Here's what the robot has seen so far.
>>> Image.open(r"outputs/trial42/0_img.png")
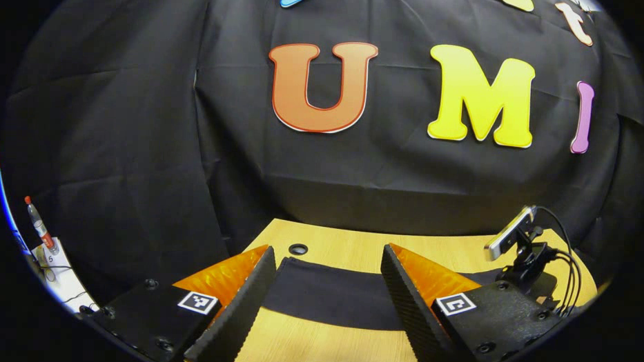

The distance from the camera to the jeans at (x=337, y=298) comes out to 36.4 cm.
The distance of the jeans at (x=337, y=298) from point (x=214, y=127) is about 57.1 cm.
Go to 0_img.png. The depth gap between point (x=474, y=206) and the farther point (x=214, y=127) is 7.4 cm.
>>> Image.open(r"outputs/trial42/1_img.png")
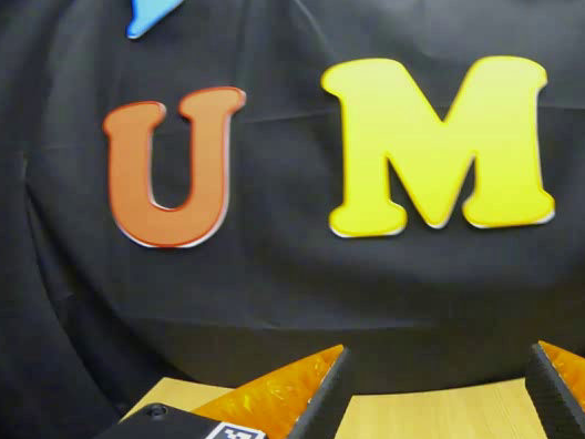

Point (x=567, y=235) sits 40.3 cm from the camera.
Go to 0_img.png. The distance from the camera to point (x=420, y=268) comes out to 10.4 cm.
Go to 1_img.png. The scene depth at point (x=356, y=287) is 48.4 cm.
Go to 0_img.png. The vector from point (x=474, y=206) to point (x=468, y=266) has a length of 18.5 cm.
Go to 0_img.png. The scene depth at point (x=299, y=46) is 46.8 cm.
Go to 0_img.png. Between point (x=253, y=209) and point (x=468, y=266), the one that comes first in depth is point (x=468, y=266).
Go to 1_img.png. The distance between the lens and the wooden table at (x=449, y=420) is 41.8 cm.
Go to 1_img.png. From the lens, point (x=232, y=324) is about 56.1 cm away.
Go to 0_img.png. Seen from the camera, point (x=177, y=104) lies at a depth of 46.6 cm.
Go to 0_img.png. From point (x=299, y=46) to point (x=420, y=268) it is 58.7 cm.
